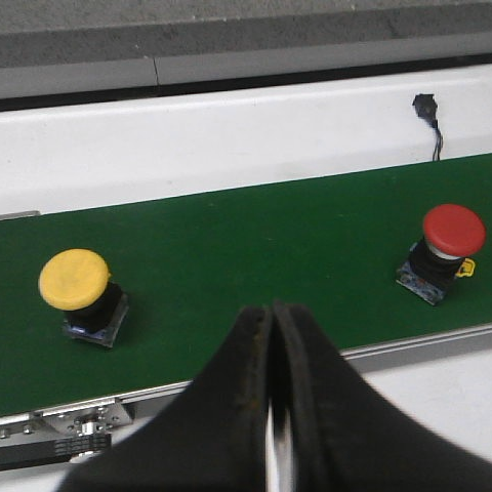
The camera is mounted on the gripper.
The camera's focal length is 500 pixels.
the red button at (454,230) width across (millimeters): 38
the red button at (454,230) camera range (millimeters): 321
